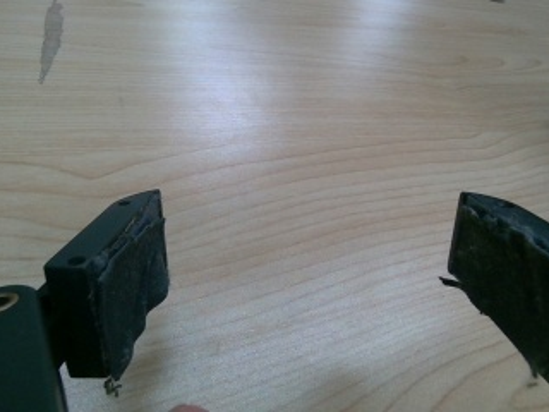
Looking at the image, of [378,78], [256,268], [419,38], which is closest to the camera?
[256,268]

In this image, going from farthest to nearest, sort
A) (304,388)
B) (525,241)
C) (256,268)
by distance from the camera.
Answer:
1. (256,268)
2. (304,388)
3. (525,241)

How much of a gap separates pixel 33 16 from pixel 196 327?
0.675ft

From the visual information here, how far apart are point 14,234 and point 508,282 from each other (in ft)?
0.466

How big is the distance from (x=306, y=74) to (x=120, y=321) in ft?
0.648

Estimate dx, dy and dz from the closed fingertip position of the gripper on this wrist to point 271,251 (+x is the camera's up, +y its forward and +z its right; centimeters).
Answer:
(-0.9, 2.6, -1.0)

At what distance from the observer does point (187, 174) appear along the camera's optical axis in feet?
0.512

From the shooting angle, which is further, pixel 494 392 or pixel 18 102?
pixel 18 102

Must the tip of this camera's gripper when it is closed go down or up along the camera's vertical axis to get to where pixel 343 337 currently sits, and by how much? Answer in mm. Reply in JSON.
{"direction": "down", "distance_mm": 36}

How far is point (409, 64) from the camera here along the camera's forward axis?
0.277m

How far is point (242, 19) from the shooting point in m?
0.265

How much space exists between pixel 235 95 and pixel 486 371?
16.7 centimetres

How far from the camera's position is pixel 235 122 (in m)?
0.185

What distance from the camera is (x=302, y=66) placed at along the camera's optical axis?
0.784 ft

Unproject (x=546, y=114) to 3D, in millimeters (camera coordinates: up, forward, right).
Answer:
(67, 273, 199)

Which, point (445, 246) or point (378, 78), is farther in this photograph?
point (378, 78)

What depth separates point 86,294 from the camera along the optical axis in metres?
0.063

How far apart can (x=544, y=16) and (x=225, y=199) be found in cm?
52.2

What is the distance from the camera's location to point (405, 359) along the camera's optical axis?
123mm

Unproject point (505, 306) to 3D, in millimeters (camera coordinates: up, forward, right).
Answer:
(-21, 79, 49)

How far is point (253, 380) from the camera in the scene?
108mm

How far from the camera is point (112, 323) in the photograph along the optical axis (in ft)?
0.224

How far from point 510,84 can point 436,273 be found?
0.223 m

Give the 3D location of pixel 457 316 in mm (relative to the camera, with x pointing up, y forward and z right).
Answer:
(-41, 139, 68)

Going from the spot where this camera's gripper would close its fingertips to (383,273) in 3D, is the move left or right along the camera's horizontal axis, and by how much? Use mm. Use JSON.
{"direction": "right", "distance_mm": 33}

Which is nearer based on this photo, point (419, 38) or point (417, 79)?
point (417, 79)

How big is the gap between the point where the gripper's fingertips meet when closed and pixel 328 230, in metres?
0.041
